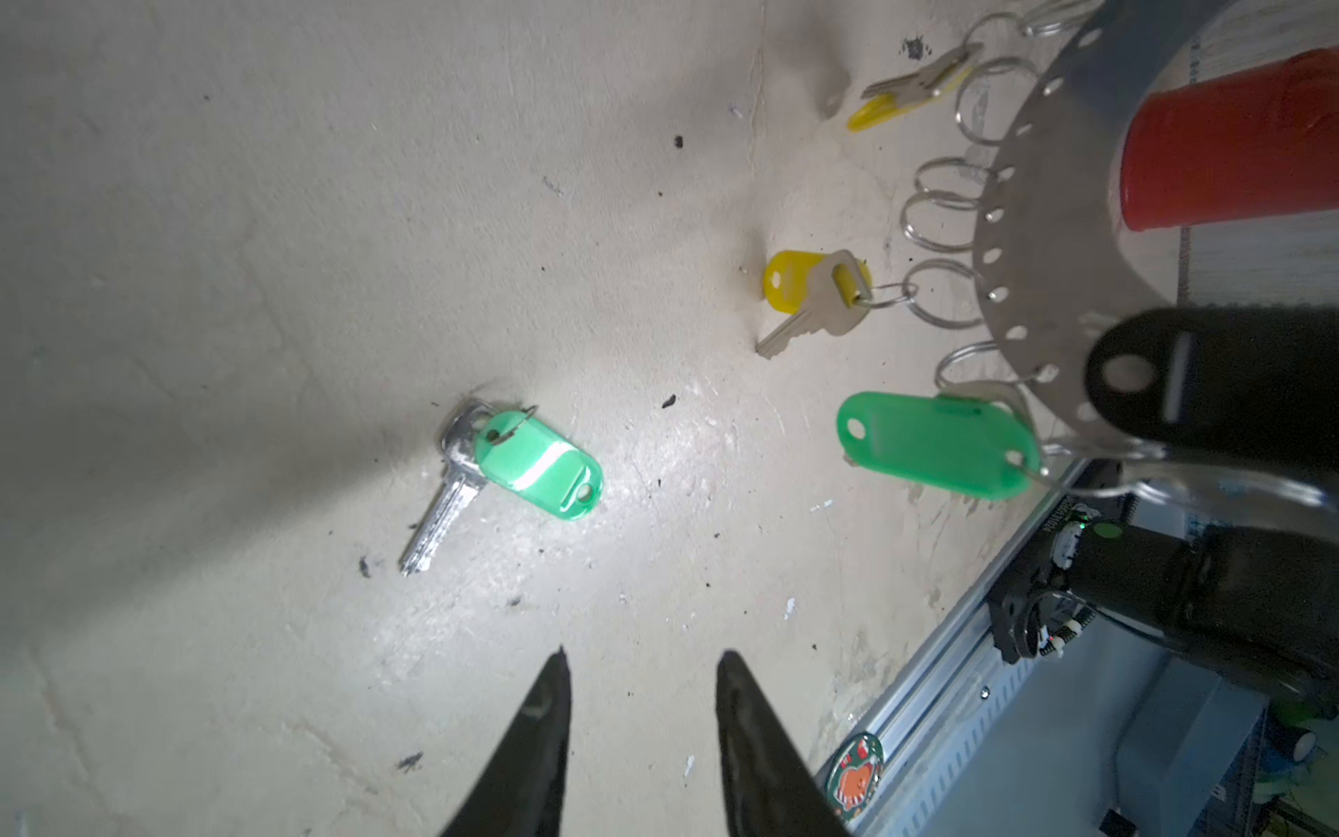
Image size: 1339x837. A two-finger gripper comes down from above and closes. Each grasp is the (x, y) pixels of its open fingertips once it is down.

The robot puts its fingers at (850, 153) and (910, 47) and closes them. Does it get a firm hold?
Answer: Yes

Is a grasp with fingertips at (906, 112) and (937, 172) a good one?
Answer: No

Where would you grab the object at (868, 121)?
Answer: [[863, 59], [898, 130]]

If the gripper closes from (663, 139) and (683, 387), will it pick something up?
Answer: No

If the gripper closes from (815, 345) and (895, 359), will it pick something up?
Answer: No

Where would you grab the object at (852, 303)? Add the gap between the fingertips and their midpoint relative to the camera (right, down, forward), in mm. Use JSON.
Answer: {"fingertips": [[779, 213], [810, 368]], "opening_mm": 59, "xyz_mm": [60, -40, 182]}

